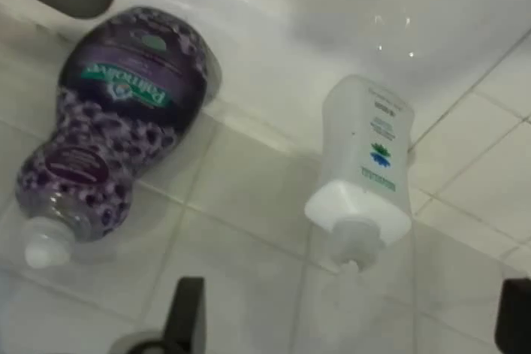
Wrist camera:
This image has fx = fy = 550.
Query: In terms of the image's left and right, which way does the purple bottle at [134, 80] go to reach the white bottle at [357, 206]?
Result: right
Query: Is the white bottle at [357, 206] too wide relative to a 30 millimetres gripper opening?
Result: Yes
Query: In image coordinates, must the white bottle at [357, 206] move up or down to reach the purple bottle at [134, 80]?
Result: up
